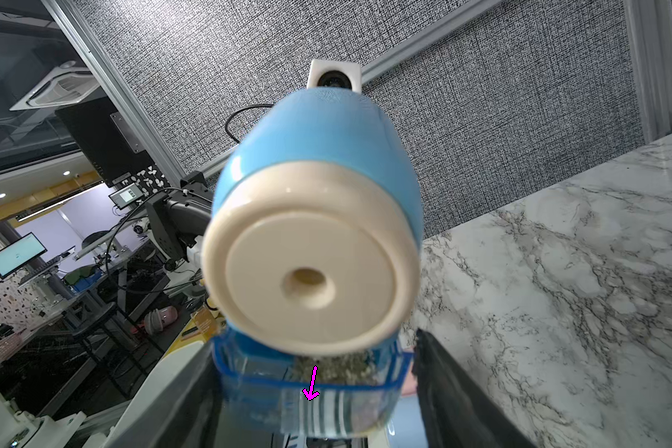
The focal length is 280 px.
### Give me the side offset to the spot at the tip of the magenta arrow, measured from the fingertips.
left: 0.4 cm

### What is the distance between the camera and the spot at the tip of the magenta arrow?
7.9 cm

